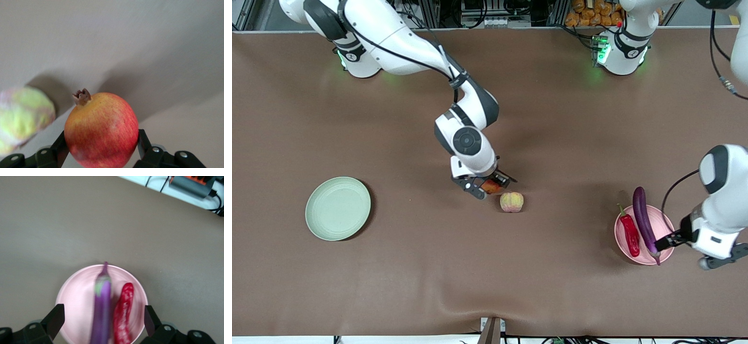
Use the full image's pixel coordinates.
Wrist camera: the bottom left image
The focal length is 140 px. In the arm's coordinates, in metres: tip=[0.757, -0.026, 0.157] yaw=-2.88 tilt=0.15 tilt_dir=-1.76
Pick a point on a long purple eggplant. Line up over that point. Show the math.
Long purple eggplant: pixel (102, 310)
Going straight down, the gripper lands at: (104, 295)
Error right in the image ≈ -0.005 m
Error up in the image ≈ -0.029 m
Image right, in the arm's axes = (cos(yaw), sin(yaw)) = (cos(-2.88), sin(-2.88)) = (-0.966, -0.259)
Image up, in the arm's axes = (-sin(yaw), cos(yaw)) = (0.259, -0.966)
Move = error right × image right + error up × image up = -0.005 × (-0.966, -0.259) + (-0.029) × (0.259, -0.966) = (-0.003, 0.029) m
Target = tip + move = (0.757, -0.026) + (-0.003, 0.029) = (0.754, 0.003) m
Length of the move = √((-0.003)² + 0.029²) = 0.029 m
Lined up before the move (within 0.02 m)? 0.029 ≥ 0.02, so no
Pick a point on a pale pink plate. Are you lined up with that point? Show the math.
Pale pink plate: pixel (75, 294)
Going straight down, the gripper lands at: (104, 295)
Error right in the image ≈ -0.066 m
Error up in the image ≈ -0.006 m
Image right, in the arm's axes = (cos(yaw), sin(yaw)) = (cos(-2.88), sin(-2.88)) = (-0.966, -0.259)
Image up, in the arm's axes = (-sin(yaw), cos(yaw)) = (0.259, -0.966)
Move = error right × image right + error up × image up = -0.066 × (-0.966, -0.259) + (-0.006) × (0.259, -0.966) = (0.062, 0.023) m
Target = tip + move = (0.757, -0.026) + (0.062, 0.023) = (0.819, -0.003) m
Length of the move = √(0.062² + 0.023²) = 0.066 m
Lined up (within 0.02 m)? 0.066 ≥ 0.02, so no
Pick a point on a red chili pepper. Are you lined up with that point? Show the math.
Red chili pepper: pixel (122, 312)
Going straight down, the gripper lands at: (104, 295)
Error right in the image ≈ 0.037 m
Error up in the image ≈ -0.038 m
Image right, in the arm's axes = (cos(yaw), sin(yaw)) = (cos(-2.88), sin(-2.88)) = (-0.966, -0.259)
Image up, in the arm's axes = (-sin(yaw), cos(yaw)) = (0.259, -0.966)
Move = error right × image right + error up × image up = 0.037 × (-0.966, -0.259) + (-0.038) × (0.259, -0.966) = (-0.046, 0.027) m
Target = tip + move = (0.757, -0.026) + (-0.046, 0.027) = (0.711, 0.001) m
Length of the move = √((-0.046)² + 0.027²) = 0.053 m
Lined up (within 0.02 m)? 0.053 ≥ 0.02, so no
